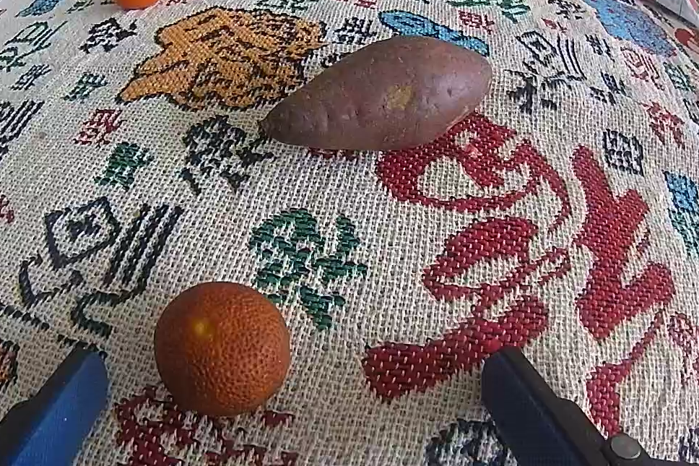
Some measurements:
Query: Where in the image do you see a sweet potato, and how far from the camera (in centimeters)?
Result: (383, 93), 13 cm
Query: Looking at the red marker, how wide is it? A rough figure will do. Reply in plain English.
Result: I can't answer that: there isn't a red marker in the photo.
Query: Point to a dark orange fruit, then give the depth in centimeters.
Result: (222, 347), 9 cm
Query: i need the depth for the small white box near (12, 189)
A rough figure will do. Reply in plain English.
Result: This image doesn't seem to have a small white box in it.
